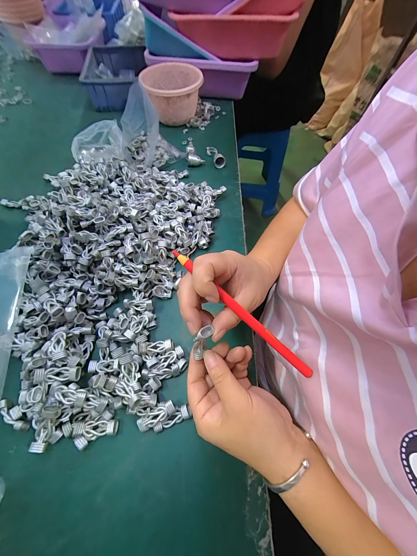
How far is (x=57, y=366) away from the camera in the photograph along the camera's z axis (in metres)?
0.254

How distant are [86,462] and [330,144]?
2044 mm

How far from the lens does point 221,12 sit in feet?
1.460

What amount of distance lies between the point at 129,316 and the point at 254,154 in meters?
1.415

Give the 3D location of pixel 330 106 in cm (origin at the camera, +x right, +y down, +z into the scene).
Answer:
(84.5, -118.6, 151.1)

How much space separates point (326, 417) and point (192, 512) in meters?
0.174

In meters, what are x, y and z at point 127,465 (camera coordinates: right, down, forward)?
(-0.089, 0.205, 0.239)

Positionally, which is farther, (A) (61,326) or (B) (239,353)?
(A) (61,326)

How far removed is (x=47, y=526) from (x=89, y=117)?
807 millimetres

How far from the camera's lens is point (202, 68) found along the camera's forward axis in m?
0.539

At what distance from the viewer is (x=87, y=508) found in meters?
0.220

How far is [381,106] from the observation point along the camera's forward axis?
184 millimetres

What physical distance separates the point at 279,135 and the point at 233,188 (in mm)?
752

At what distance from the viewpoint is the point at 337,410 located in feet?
0.556

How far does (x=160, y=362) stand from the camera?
10.96 inches

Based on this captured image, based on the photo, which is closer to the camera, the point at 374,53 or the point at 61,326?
the point at 61,326

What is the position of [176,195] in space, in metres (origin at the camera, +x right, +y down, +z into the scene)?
(-0.057, -0.147, 0.387)

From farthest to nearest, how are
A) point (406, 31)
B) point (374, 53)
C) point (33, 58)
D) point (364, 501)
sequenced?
point (374, 53) > point (406, 31) > point (33, 58) > point (364, 501)

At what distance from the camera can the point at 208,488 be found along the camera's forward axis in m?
0.231

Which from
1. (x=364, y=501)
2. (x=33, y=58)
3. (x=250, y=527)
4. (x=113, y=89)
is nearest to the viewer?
(x=364, y=501)

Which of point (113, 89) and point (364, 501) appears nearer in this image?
point (364, 501)

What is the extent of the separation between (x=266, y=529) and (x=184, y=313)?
231 mm

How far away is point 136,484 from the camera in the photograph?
0.231m
